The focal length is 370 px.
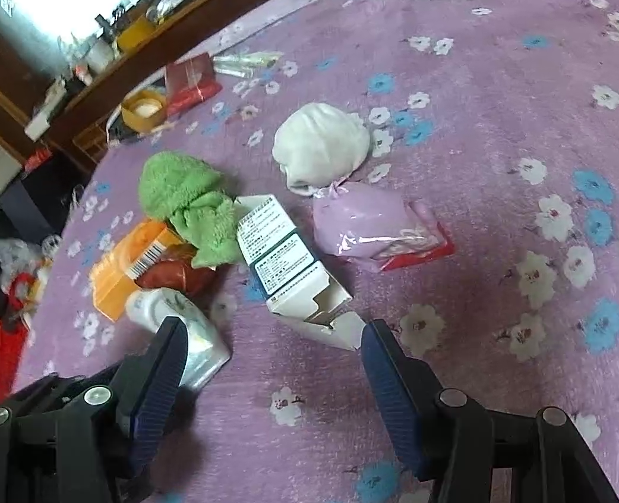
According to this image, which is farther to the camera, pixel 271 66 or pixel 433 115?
pixel 271 66

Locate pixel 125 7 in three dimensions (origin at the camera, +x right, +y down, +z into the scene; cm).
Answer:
(-50.5, -68.8, 76.1)

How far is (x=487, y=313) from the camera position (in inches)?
6.20

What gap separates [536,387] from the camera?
5.03 inches

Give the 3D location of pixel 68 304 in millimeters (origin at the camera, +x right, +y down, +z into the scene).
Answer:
(-280, 67, 357)

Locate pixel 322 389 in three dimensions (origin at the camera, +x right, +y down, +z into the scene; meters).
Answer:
(0.008, 0.070, 0.178)

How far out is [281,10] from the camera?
1.765ft

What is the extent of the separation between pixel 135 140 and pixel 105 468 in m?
0.575

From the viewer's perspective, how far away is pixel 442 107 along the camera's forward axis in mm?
242

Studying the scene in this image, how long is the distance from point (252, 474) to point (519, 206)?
0.660 feet

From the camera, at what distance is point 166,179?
255 mm

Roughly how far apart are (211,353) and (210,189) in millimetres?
123

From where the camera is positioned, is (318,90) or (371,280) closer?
(371,280)

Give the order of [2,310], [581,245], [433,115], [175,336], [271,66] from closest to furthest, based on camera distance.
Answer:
[175,336] → [581,245] → [433,115] → [271,66] → [2,310]

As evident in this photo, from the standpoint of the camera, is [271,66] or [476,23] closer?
[476,23]

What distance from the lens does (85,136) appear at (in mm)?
1049

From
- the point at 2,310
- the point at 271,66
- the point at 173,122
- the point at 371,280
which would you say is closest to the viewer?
the point at 371,280

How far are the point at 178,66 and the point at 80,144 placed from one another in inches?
32.59

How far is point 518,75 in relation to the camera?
8.68 inches

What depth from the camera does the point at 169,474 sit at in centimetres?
18.5

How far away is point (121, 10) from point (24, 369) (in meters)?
0.945

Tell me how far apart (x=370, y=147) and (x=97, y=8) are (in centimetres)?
114.9

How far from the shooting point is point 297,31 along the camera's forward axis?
456 mm
